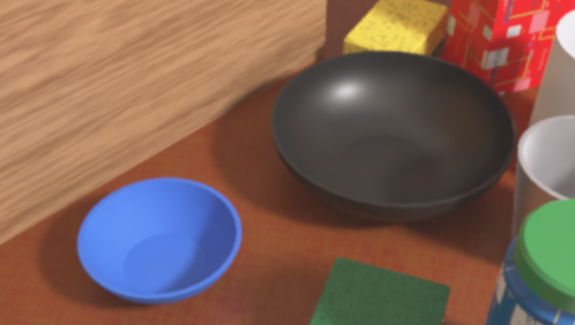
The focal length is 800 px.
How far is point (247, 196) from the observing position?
0.576m

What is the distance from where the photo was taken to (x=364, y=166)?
23.41 inches

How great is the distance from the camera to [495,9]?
0.604 m

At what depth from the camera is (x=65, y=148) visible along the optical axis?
0.540 metres

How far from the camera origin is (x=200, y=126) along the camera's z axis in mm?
632

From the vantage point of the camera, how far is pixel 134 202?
53.8cm

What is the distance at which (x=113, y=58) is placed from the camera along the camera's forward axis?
20.96 inches

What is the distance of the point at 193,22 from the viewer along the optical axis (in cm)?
57.0

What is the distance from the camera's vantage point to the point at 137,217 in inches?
21.27
